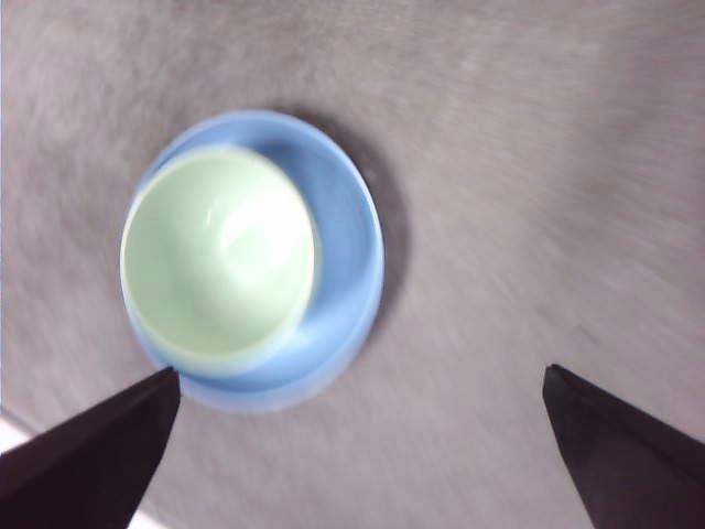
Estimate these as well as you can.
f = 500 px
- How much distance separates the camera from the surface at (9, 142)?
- 43.2 centimetres.
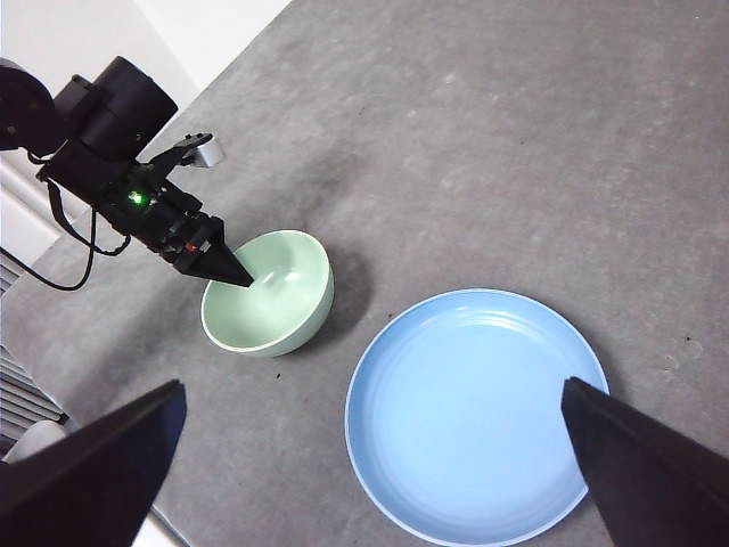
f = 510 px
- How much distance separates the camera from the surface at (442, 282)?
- 48.6 centimetres.
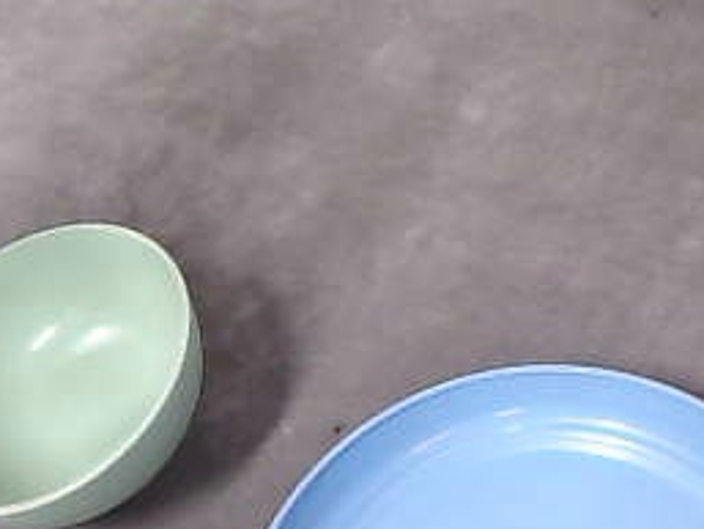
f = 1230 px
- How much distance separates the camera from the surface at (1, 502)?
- 48.5 centimetres.
